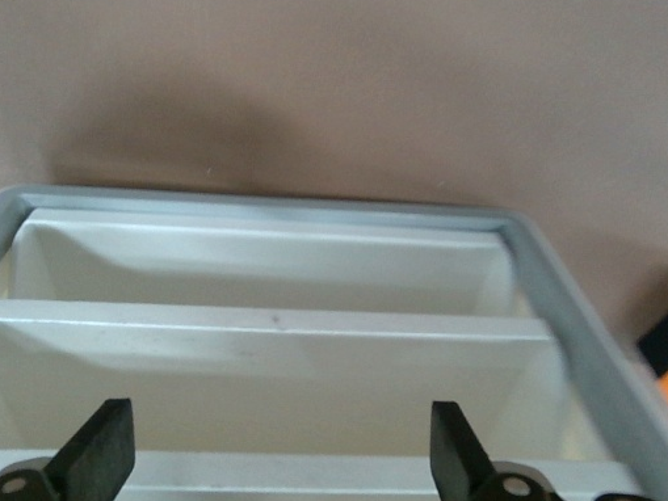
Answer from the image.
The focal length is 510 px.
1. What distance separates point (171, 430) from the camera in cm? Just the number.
23.8
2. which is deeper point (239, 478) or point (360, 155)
point (360, 155)
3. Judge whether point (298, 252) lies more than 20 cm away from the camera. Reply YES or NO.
YES
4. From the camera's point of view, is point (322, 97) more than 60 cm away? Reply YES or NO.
NO
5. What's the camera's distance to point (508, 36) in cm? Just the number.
23.0
